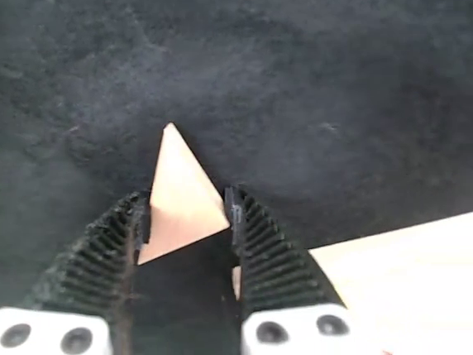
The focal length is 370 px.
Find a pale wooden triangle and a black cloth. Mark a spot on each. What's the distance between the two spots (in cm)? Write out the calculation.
Pale wooden triangle: pixel (185, 201), depth: about 11.7 cm
Black cloth: pixel (312, 77), depth: about 10.0 cm
Gap across the image: about 5.0 cm
Depth gap = 11.7 - 10.0 = 1.7 cm
Distance = sqrt(gap across the image^2 + depth gap^2) = sqrt(5.0^2 + 1.7^2) = 5.3 cm
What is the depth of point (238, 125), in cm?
10.6
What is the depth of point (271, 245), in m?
0.100
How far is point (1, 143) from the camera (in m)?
0.113
